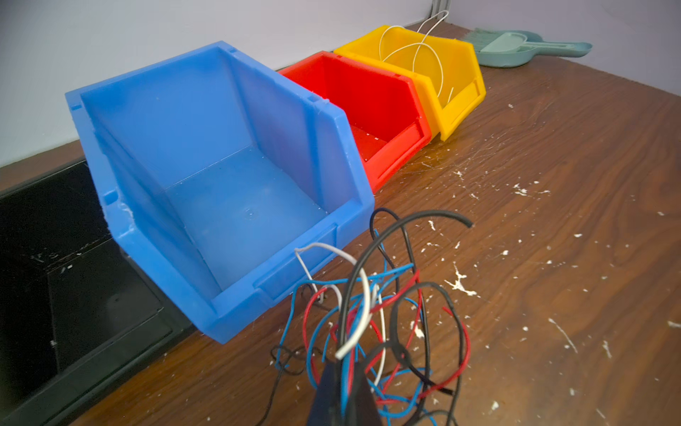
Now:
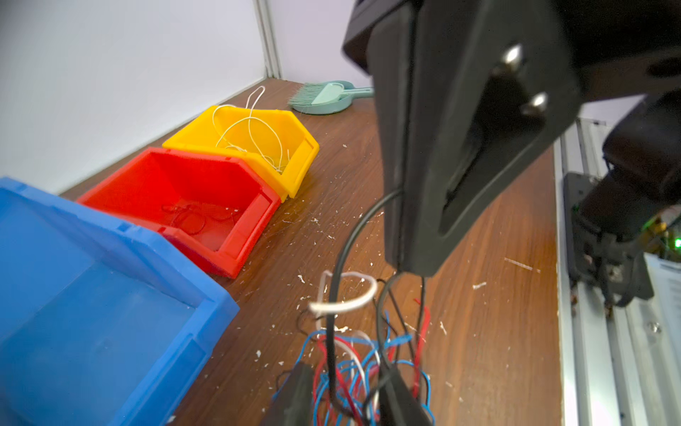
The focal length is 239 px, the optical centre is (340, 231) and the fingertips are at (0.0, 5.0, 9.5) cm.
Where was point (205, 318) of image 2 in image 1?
[350, 216]
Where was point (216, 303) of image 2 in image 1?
[363, 206]
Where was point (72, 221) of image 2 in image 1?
[264, 88]
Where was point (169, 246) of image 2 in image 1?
[348, 128]
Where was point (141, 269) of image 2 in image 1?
[298, 156]
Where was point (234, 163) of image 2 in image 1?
[403, 81]
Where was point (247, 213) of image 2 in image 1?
[396, 140]
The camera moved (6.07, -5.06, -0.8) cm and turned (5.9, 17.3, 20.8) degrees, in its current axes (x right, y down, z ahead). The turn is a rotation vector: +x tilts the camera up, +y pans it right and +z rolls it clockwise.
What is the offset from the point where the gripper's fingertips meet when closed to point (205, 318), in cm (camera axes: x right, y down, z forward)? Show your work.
In image 1: (350, 216)
Lens distortion: small
Corrected for the turn = (350, 216) rotated by (-5.9, -17.3, -20.8) degrees = (276, 251)
Disparity in x = 276 - 205 = 71 px
Pixels from centre = 276 - 340 = -64 px
Depth = (focal length * move right - pixels from centre * move ahead) / disparity = (239 * 6.07 - (-64) * (-0.8)) / 71 = (1450.73 - 51.2) / 71 = 1399.53 / 71 = 19.7 cm
Right of the camera ≈ -11.2 cm
Down from the camera ≈ 6.7 cm
Offset = (right, down, depth) - fingertips = (-11.2, 6.7, 19.7) - (0.0, 5.0, 9.5) = (-11.2, 1.7, 10.2) cm
Between the fingers? no
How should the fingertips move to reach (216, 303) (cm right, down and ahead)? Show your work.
In image 1: (363, 206)
Lens distortion: small
Corrected for the turn = (363, 206) rotated by (-5.9, -17.3, -20.8) degrees = (286, 237)
Disparity in x = 286 - 216 = 70 px
Pixels from centre = 286 - 340 = -54 px
Depth = (focal length * move right - pixels from centre * move ahead) / disparity = (239 * 6.07 - (-54) * (-0.8)) / 70 = (1450.73 - 43.2) / 70 = 1407.53 / 70 = 20.1 cm
Right of the camera ≈ -10.5 cm
Down from the camera ≈ 5.6 cm
Offset = (right, down, depth) - fingertips = (-10.5, 5.6, 20.1) - (0.0, 5.0, 9.5) = (-10.5, 0.6, 10.6) cm
Between the fingers? no
